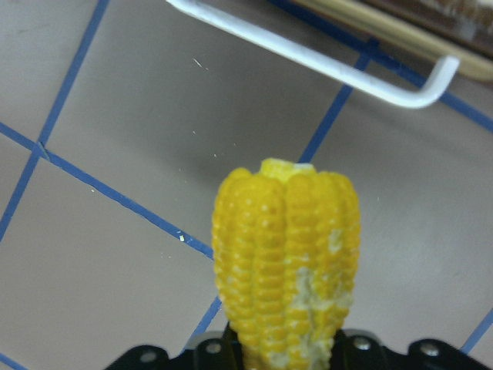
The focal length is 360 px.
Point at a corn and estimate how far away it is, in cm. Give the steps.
Position in the image: (286, 219)
Edges: (214, 262), (356, 266)
Size in the image = √((356 − 214)² + (266 − 262)²) = 142 px
Physical size ≈ 4.6 cm
Distance = focal length × physical size / size in the image = 360 × 4.6 / 142 = 11.7 cm
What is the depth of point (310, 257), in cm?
10.7
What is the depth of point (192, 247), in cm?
36.9
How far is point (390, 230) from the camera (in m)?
0.35
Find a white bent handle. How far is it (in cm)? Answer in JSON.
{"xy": [444, 71], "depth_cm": 21.1}
